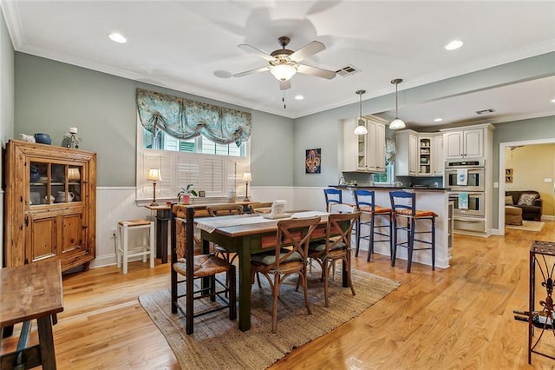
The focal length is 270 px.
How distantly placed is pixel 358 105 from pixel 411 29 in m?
2.25

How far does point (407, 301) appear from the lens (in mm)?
2777

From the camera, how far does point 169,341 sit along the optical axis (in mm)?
2059

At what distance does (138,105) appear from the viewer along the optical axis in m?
4.04

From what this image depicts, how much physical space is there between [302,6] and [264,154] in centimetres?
352

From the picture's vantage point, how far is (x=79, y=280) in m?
3.27

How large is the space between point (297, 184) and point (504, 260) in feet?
12.8

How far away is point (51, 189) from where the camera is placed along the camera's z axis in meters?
3.19

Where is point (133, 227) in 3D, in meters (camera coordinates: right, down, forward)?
(-1.93, 0.56, 3.62)

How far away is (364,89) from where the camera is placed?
15.0ft

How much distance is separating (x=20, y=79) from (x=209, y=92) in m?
2.43

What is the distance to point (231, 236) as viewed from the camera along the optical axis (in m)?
2.13

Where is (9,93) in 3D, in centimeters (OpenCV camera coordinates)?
(-284, -97, 288)

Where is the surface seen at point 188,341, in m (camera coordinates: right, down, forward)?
(-0.68, 1.19, 2.06)

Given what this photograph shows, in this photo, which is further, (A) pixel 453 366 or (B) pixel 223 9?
(B) pixel 223 9

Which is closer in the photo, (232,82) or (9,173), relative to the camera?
(9,173)

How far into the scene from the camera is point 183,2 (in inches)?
94.4

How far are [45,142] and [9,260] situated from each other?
1.30 m

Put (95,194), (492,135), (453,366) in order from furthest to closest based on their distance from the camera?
1. (492,135)
2. (95,194)
3. (453,366)

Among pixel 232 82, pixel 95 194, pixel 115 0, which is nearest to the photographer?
pixel 115 0

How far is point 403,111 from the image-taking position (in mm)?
5852

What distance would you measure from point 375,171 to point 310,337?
4417mm

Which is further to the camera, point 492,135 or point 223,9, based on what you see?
point 492,135
